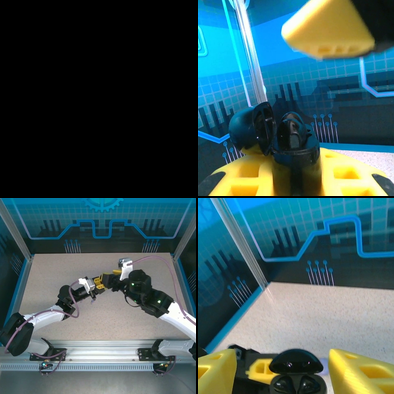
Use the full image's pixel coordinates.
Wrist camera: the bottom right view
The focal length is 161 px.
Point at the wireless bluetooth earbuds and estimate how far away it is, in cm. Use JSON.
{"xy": [307, 386], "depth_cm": 13.0}
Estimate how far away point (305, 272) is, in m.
0.77
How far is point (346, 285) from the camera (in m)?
0.69
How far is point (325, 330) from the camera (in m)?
0.57
